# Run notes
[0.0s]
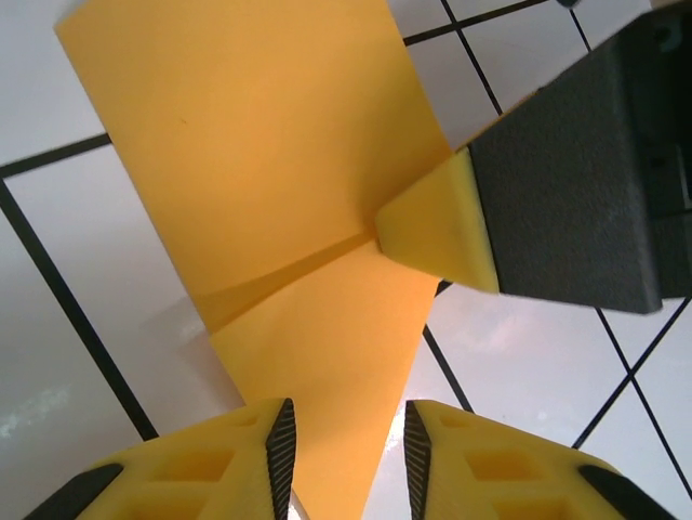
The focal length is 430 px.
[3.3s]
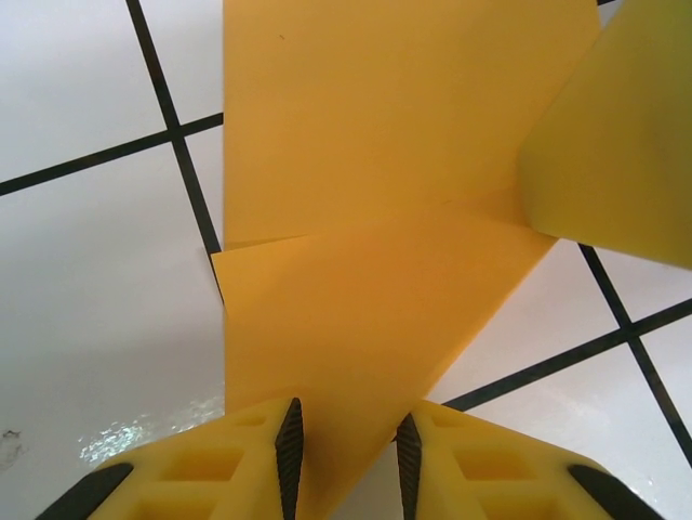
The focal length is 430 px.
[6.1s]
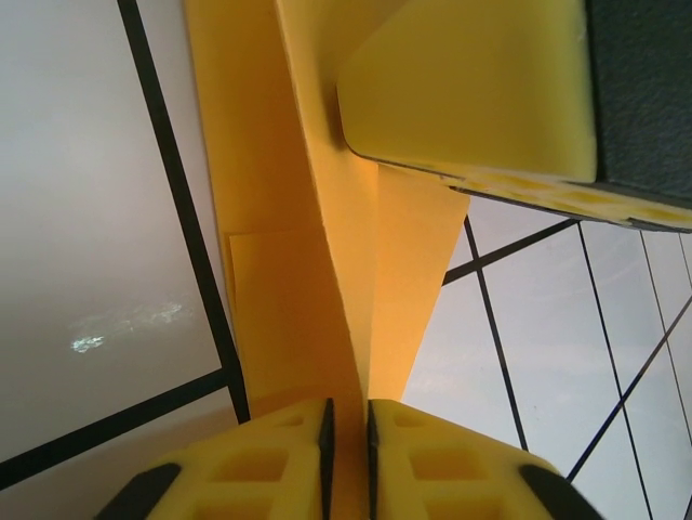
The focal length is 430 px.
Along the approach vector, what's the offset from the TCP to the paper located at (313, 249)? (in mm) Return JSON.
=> {"answer_mm": 17}
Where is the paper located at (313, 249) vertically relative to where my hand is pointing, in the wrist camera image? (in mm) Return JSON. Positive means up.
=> {"up_mm": 33}
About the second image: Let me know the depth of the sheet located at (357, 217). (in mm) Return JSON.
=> {"answer_mm": 121}
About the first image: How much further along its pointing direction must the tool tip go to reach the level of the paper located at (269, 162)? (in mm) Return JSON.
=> {"answer_mm": 81}
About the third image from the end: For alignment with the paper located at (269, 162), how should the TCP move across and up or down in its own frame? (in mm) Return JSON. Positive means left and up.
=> {"left_mm": 28, "up_mm": 37}
